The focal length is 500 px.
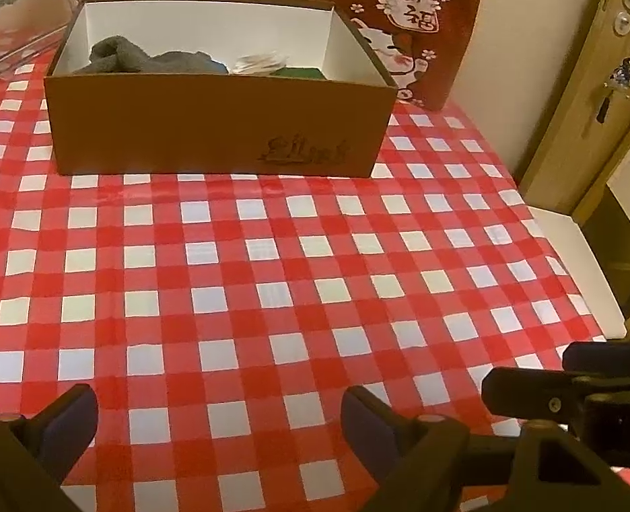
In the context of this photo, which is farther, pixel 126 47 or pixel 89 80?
pixel 126 47

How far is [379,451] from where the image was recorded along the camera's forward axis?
117 mm

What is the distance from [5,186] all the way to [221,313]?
0.270 m

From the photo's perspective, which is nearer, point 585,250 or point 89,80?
point 89,80

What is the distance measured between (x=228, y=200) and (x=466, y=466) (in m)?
0.431

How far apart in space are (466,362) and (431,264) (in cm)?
11.2

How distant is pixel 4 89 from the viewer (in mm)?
558

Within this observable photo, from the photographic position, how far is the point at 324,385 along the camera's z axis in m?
0.373

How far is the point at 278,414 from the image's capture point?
0.348 m

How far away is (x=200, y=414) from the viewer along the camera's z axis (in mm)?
334

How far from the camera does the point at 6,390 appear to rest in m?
0.304

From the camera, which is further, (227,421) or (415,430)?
(227,421)

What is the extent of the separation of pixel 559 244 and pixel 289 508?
104.9 cm

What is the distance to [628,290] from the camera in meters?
1.407

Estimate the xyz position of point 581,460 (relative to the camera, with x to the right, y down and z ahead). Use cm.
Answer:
(5.1, 3.6, 7.8)

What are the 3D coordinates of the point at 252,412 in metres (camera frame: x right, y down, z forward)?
(-0.042, 0.112, 0.344)

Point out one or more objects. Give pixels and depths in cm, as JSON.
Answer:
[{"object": "grey cloth", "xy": [145, 60], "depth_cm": 48.5}, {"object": "brown box", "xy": [222, 126], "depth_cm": 47.1}]

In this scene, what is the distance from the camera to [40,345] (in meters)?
0.339
